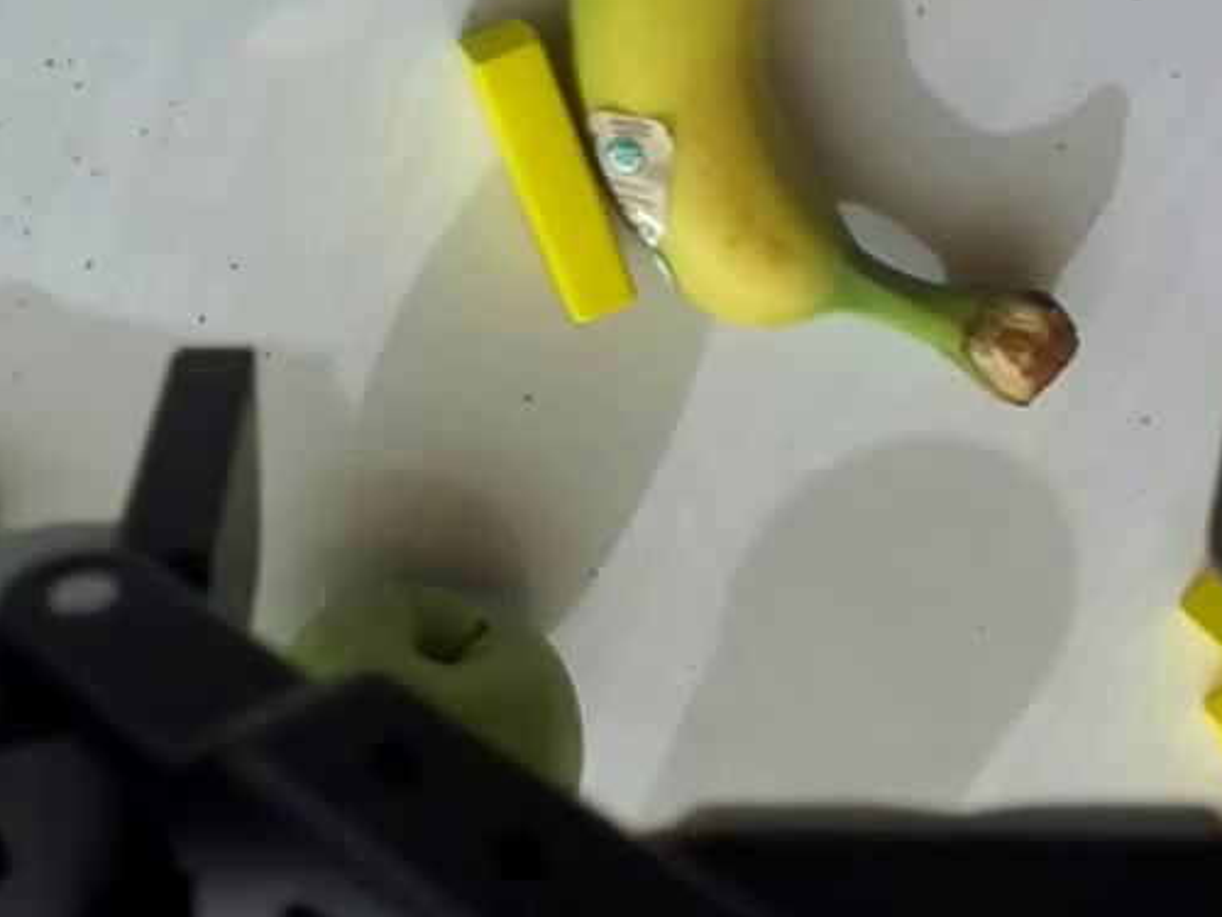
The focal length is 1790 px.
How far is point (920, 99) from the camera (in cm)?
40.1
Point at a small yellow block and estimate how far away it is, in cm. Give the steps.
Pixel: (541, 145)
Endpoints: (492, 28), (607, 311)
Apparent size = √((607 − 492)² + (311 − 28)²) = 305 px
Actual size ≈ 6.5 cm
Distance from the camera = focal length × actual size ÷ apparent size = 1790 × 6.5 ÷ 305 = 38.1 cm
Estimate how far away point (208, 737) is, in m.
0.096
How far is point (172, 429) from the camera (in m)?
0.141
